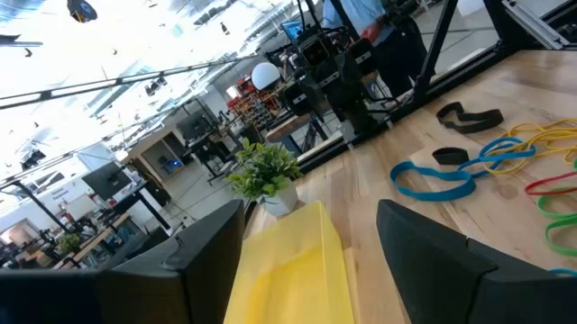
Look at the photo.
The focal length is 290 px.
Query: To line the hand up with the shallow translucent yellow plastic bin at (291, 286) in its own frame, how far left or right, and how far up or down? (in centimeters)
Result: 1 cm to the left, 25 cm down
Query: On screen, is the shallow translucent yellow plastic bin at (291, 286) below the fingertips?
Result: yes
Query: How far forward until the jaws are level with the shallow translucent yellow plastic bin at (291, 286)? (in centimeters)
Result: 24 cm
